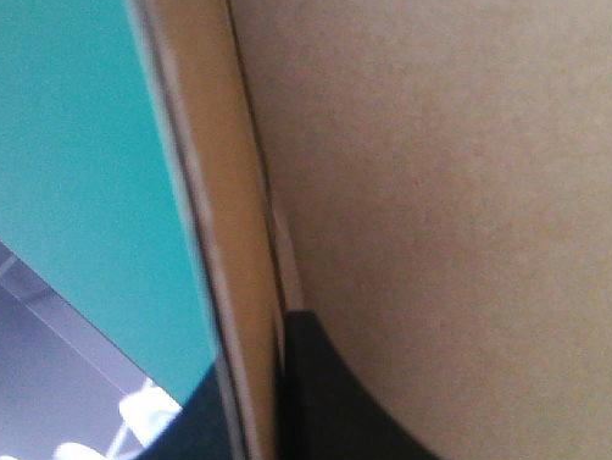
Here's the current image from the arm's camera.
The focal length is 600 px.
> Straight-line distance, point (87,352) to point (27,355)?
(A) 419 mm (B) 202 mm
B
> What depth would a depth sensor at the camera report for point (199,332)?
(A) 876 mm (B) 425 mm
B
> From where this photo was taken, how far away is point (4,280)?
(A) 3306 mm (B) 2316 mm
B
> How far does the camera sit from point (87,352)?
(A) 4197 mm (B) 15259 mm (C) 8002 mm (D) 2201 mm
D
